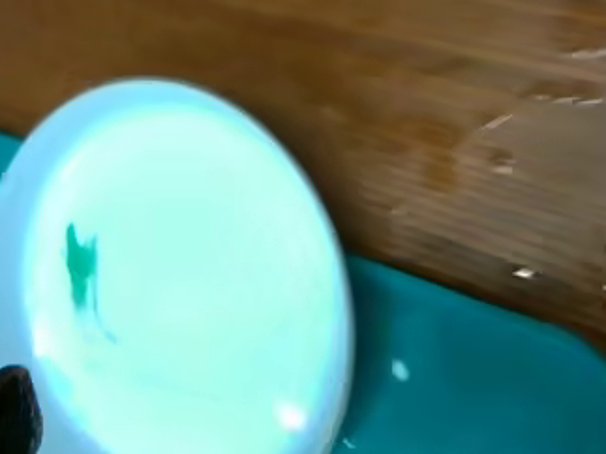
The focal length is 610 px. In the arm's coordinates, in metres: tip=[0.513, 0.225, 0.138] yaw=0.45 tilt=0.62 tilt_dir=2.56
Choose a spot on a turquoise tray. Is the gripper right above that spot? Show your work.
Turquoise tray: pixel (488, 398)
Spot straight below the gripper: (458, 304)
Gap right in the image ≈ 0.010 m
Gap up in the image ≈ -0.034 m
Image right, in the arm's axes = (cos(yaw), sin(yaw)) = (cos(0.45), sin(0.45)) = (0.900, 0.435)
Image up, in the arm's axes = (-sin(yaw), cos(yaw)) = (-0.435, 0.900)
Move = gap right × image right + gap up × image up = 0.010 × (0.900, 0.435) + (-0.034) × (-0.435, 0.900) = (0.024, -0.026) m
New position = tip + move = (0.513, 0.225) + (0.024, -0.026) = (0.537, 0.199) m
Length of the move = √(0.024² + (-0.026)²) = 0.035 m
Lined up (within 0.02 m)? 0.035 ≥ 0.02, so no
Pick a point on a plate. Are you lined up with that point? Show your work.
Plate: pixel (164, 282)
Spot straight below the gripper: (458, 304)
Gap right in the image ≈ -0.130 m
Gap up in the image ≈ 0.004 m
Image right, in the arm's axes = (cos(yaw), sin(yaw)) = (cos(0.45), sin(0.45)) = (0.900, 0.435)
Image up, in the arm's axes = (-sin(yaw), cos(yaw)) = (-0.435, 0.900)
Move = gap right × image right + gap up × image up = -0.130 × (0.900, 0.435) + 0.004 × (-0.435, 0.900) = (-0.119, -0.053) m
New position = tip + move = (0.513, 0.225) + (-0.119, -0.053) = (0.394, 0.172) m
Length of the move = √((-0.119)² + (-0.053)²) = 0.130 m
Lined up (within 0.02 m)? 0.130 ≥ 0.02, so no
